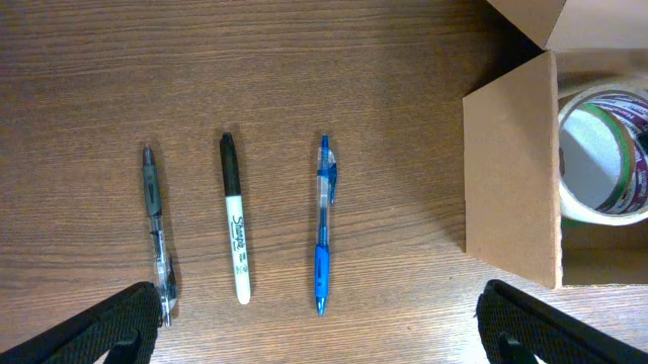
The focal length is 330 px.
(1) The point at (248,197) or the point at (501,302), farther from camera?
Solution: point at (248,197)
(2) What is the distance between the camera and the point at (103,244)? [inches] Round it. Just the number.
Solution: 10
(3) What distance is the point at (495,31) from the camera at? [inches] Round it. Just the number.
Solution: 11
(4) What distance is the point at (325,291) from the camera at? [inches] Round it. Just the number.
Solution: 10
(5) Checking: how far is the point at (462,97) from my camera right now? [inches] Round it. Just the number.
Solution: 11
